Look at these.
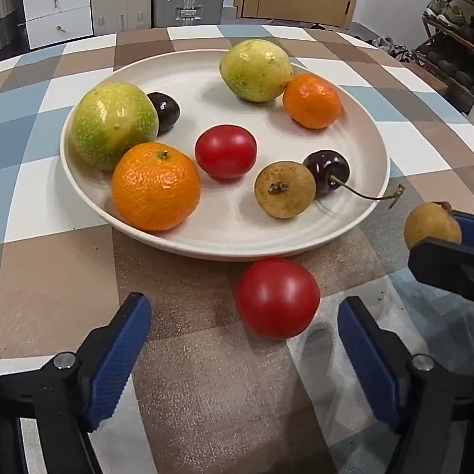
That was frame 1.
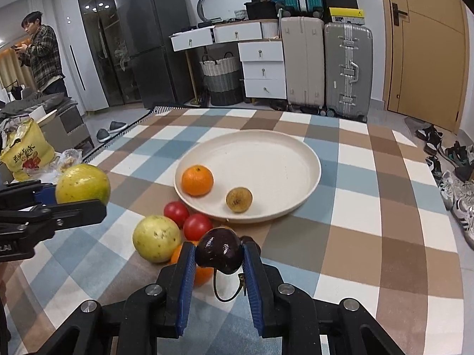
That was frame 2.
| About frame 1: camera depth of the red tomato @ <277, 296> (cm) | 13 |
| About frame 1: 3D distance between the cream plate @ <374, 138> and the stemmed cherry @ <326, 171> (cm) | 6 |
